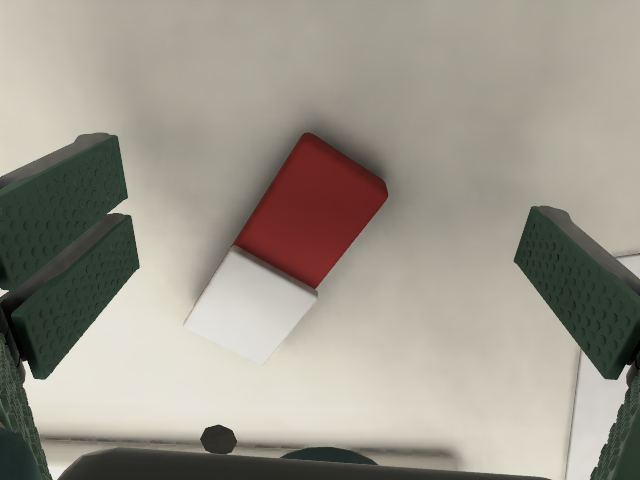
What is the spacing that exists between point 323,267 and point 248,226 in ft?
0.144

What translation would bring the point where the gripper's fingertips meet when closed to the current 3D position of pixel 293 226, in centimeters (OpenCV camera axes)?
(-1.6, 0.2, 3.2)

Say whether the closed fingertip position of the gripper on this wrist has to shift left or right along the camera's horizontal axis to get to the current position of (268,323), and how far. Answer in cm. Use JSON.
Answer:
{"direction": "left", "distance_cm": 3.0}

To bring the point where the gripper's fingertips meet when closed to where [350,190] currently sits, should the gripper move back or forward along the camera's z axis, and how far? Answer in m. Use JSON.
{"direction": "forward", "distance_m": 0.021}

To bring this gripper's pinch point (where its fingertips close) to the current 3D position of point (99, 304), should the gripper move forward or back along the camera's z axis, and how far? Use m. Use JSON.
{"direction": "back", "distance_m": 0.018}

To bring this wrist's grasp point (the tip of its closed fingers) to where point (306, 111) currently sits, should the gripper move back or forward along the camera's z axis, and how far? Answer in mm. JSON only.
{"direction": "forward", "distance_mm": 24}

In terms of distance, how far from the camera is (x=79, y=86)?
0.198 metres

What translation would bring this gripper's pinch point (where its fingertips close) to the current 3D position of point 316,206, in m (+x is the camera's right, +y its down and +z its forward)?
(-0.004, -0.008, 0.026)

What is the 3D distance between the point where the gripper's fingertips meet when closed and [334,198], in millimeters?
27

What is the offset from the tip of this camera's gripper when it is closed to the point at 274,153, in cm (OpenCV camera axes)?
(-2.5, -3.5, 3.5)

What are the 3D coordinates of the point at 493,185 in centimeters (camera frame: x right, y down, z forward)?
(8.9, -2.8, 21.4)

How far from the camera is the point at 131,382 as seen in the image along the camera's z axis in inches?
11.51

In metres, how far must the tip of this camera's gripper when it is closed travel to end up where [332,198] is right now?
0.027

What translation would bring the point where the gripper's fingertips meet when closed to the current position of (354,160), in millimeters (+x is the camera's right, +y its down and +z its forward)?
(15, -32, 35)

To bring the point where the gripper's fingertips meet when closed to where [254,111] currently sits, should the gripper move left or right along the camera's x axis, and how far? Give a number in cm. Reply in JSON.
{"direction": "left", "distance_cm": 3.4}

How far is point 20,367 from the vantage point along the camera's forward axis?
0.128 metres

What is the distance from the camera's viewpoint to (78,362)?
11.22 inches

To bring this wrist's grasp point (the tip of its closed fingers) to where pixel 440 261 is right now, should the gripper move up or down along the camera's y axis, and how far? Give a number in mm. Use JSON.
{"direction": "down", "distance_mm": 21}

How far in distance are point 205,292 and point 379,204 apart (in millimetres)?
101

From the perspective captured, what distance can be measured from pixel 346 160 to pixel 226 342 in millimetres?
121
